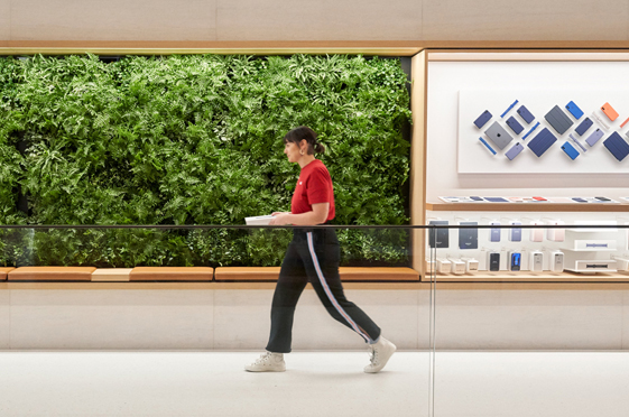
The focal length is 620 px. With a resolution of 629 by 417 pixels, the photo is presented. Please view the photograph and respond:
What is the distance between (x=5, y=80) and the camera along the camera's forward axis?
5.33 m

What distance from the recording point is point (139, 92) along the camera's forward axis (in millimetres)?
5332

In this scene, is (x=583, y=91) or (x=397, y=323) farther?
(x=583, y=91)

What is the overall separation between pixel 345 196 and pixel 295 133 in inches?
63.6

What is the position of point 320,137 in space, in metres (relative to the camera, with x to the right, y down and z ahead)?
(0.04, -0.64, 5.52)

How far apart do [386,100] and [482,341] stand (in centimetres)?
288

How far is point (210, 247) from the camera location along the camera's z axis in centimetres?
306

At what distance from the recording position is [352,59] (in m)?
5.64

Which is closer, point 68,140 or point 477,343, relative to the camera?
point 477,343

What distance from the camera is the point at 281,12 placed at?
5202 mm

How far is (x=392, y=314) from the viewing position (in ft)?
10.3

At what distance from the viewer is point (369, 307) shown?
3126 millimetres

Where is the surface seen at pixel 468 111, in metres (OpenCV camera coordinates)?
(1.38, -0.88, 5.72)

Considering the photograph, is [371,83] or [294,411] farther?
[371,83]

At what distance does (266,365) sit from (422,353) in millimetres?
786

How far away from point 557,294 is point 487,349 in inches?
17.5

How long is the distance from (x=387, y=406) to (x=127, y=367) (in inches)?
51.7

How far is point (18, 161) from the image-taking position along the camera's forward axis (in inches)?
209

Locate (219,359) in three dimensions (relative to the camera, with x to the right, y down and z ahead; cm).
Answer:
(-48, 76, 309)

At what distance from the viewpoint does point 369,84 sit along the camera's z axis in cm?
562

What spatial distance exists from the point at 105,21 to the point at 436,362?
3849mm
